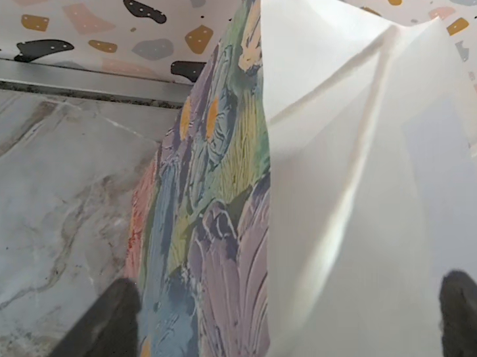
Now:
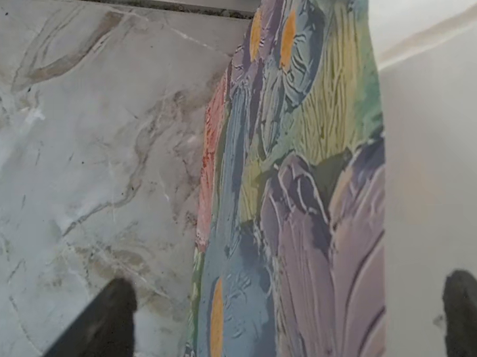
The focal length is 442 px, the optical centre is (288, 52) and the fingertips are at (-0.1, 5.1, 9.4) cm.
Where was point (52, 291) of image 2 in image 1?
out of view
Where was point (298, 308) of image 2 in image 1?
[216, 308]
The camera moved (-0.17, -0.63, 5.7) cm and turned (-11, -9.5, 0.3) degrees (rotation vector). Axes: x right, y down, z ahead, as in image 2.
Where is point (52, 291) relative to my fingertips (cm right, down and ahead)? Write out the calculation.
Same point in image 1: out of view, so can't triangulate
Depth ≈ 28.2 cm
Right of the camera ≈ -15.1 cm
Down from the camera ≈ 14.2 cm
Offset = (right, down, depth) - fingertips = (-15.1, 14.2, 28.2) - (-0.1, 5.1, 9.4) = (-15.0, 9.1, 18.8) cm
Is that point where the fingertips would close? no
